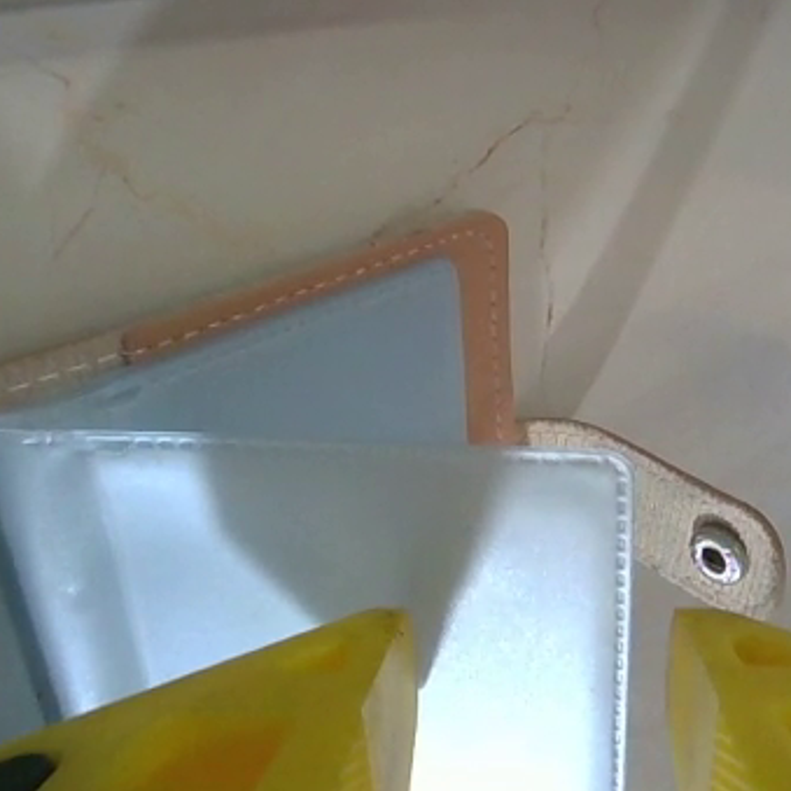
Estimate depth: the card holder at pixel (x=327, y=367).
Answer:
121 millimeters
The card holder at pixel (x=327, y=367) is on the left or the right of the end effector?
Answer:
Left
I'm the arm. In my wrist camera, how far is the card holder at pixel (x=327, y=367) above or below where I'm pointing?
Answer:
Up by 13 millimeters
